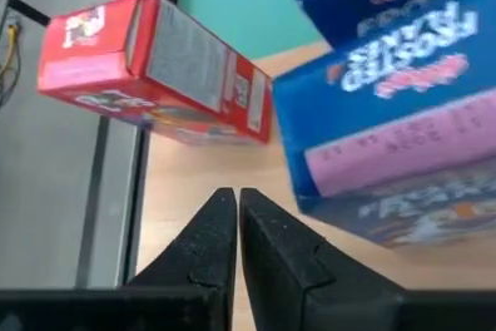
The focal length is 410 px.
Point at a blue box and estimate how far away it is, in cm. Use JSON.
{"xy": [465, 84], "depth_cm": 8.5}
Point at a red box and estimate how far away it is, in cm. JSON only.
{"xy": [137, 63], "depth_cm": 16.6}
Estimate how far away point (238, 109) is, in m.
0.23
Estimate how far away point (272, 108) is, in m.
0.26
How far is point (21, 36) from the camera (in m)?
2.59
